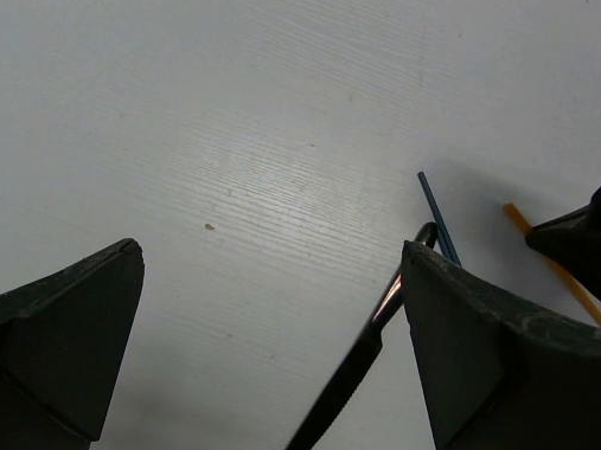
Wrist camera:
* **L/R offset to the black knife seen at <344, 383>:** Right by 5 cm.
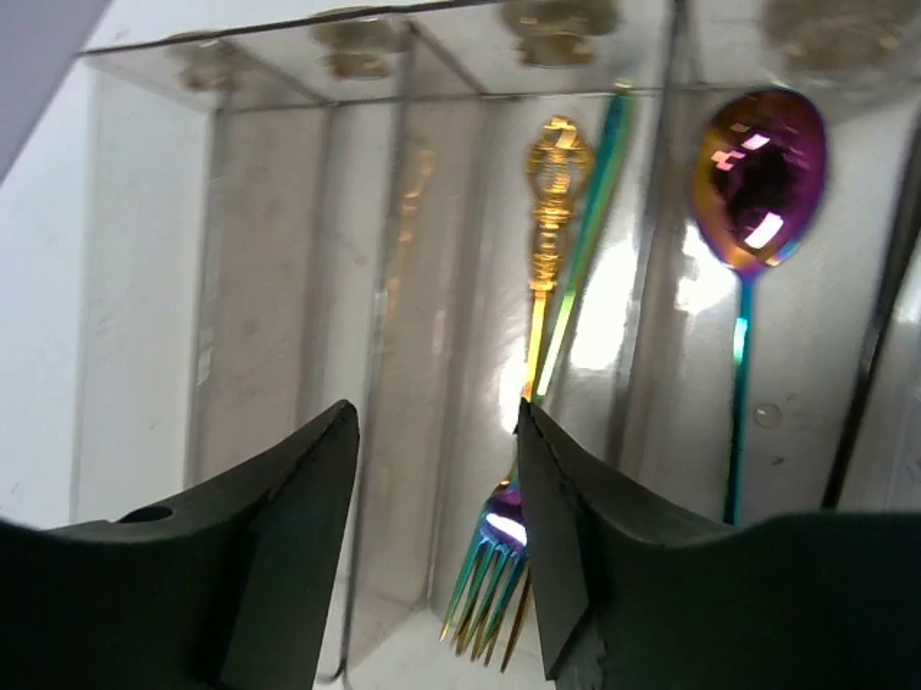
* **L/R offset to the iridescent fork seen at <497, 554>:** Right by 2 cm.
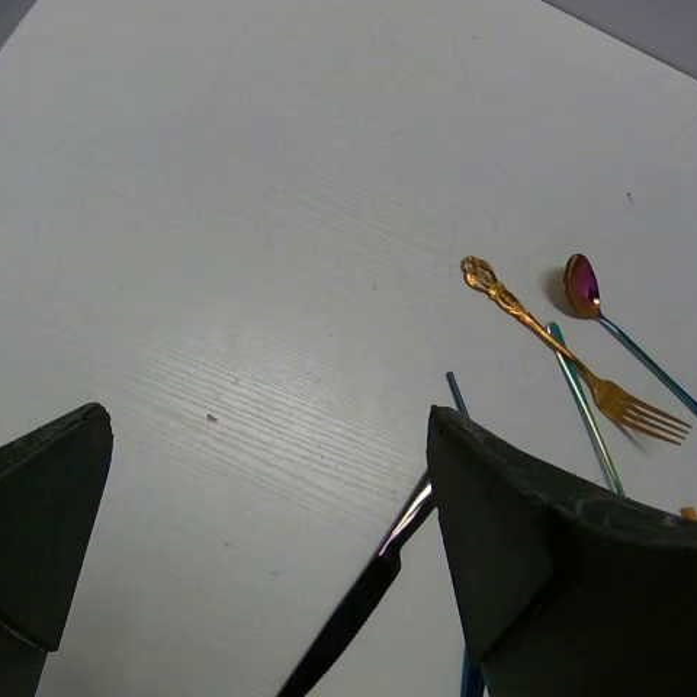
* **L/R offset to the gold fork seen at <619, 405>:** Right by 26 cm.
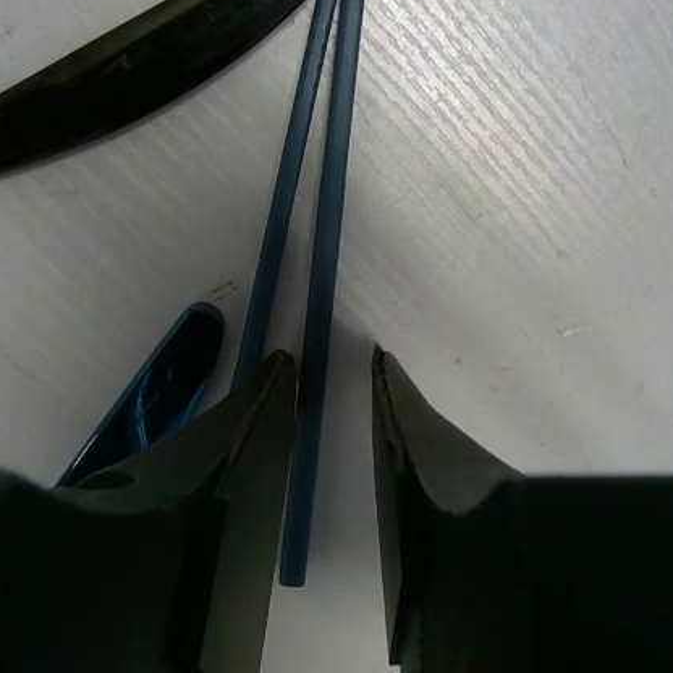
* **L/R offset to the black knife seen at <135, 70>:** Left by 4 cm.
